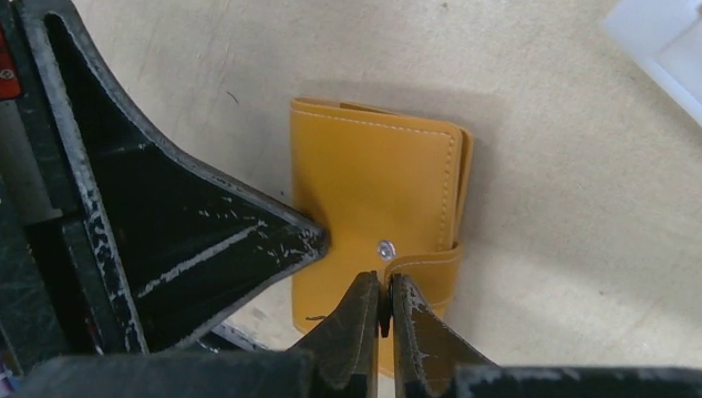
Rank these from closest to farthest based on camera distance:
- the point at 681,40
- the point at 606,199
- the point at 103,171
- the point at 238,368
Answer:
the point at 238,368 < the point at 681,40 < the point at 103,171 < the point at 606,199

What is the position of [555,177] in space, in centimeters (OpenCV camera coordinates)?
(7.1, -0.7, 16.2)

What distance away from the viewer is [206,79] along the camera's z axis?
225mm

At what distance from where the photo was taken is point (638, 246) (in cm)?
15.5

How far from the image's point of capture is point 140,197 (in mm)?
141

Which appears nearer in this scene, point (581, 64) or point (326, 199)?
point (581, 64)

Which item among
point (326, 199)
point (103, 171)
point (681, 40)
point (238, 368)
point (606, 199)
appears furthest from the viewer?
point (326, 199)

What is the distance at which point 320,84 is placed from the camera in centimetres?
19.7

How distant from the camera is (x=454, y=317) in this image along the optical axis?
0.198m

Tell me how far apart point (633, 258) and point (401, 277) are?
86 millimetres

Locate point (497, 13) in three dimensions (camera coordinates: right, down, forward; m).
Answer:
(0.049, -0.062, 0.156)

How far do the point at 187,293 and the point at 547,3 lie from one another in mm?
147

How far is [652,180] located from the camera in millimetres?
147

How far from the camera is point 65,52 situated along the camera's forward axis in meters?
0.119

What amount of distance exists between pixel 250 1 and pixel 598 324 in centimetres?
18.6

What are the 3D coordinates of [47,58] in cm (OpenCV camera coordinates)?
(-6.7, -3.1, 11.2)

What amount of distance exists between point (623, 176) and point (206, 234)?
0.138 metres

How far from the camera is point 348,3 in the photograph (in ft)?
0.595

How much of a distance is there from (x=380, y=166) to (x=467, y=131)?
0.110 ft

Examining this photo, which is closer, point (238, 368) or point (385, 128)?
point (238, 368)

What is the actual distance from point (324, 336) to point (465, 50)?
0.381ft

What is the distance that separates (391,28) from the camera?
0.577 ft

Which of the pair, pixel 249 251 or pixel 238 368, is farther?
pixel 249 251
